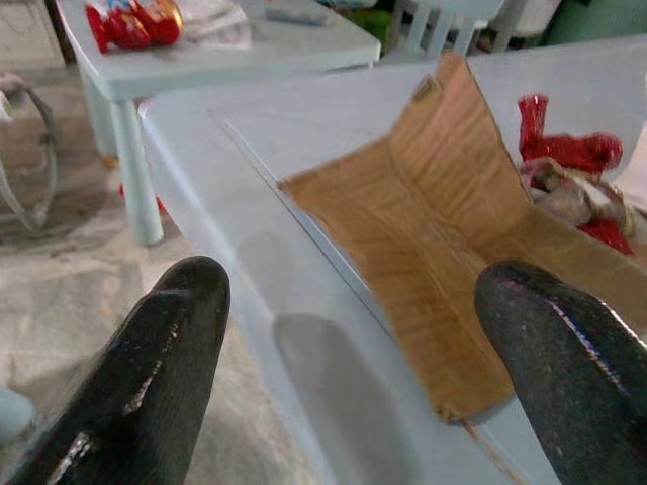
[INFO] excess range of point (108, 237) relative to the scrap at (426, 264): 93.0 cm
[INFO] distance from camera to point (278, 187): 18.0 cm
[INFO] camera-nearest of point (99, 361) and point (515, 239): point (99, 361)
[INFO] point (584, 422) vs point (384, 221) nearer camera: point (584, 422)
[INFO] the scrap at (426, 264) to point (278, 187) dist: 7.2 cm
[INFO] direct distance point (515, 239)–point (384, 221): 4.9 cm
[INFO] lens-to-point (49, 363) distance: 85.5 cm
